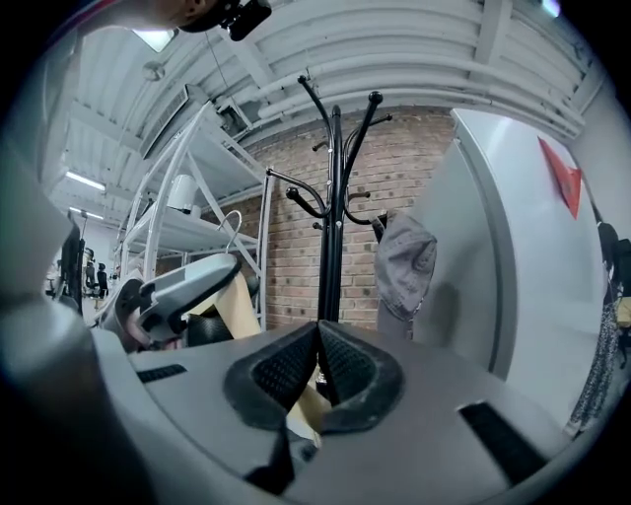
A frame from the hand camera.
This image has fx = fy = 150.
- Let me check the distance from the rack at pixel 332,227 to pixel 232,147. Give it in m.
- roughly 1.674 metres
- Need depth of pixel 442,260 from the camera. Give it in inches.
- roughly 13.6 inches
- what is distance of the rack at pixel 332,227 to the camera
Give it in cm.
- roughly 32.6 centimetres
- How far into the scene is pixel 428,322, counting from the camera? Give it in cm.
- roughly 39.8 centimetres
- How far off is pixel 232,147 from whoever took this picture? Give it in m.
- roughly 1.260 metres
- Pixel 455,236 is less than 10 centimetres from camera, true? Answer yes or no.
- no
